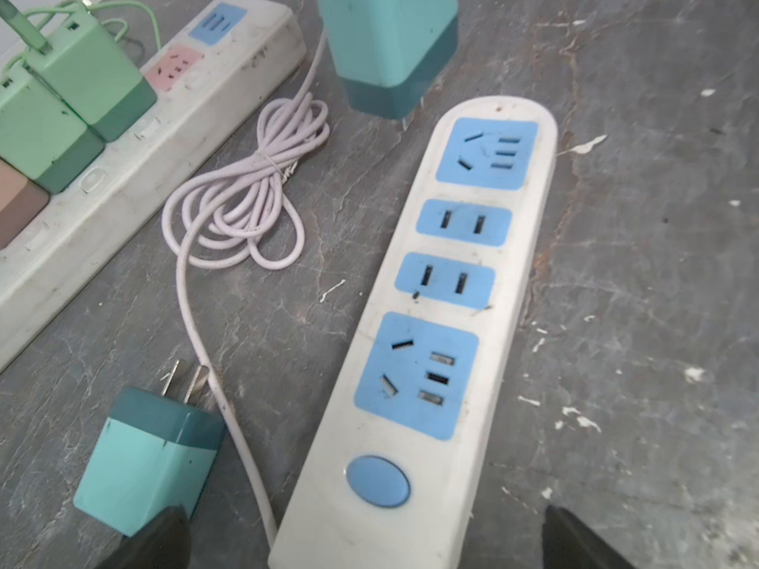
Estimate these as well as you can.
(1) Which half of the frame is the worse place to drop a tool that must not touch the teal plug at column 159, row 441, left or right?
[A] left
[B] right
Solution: A
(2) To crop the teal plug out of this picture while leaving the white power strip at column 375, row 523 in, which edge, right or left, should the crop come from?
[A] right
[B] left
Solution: B
